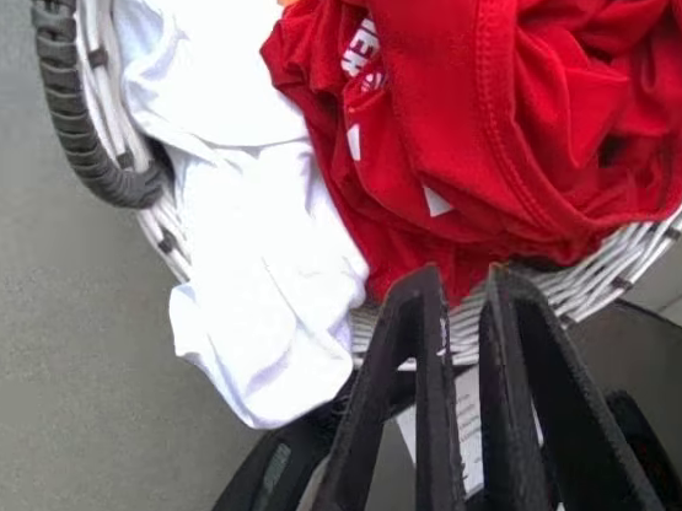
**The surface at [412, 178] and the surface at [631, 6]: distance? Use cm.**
They're about 10.2 centimetres apart.

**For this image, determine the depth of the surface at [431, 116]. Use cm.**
That's 29.5 centimetres.

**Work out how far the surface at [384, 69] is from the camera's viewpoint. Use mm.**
About 305 millimetres from the camera.

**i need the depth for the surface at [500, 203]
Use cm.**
29.9 centimetres.

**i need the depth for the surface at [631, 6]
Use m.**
The surface at [631, 6] sits about 0.296 metres away.

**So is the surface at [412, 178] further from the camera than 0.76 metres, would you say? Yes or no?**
no

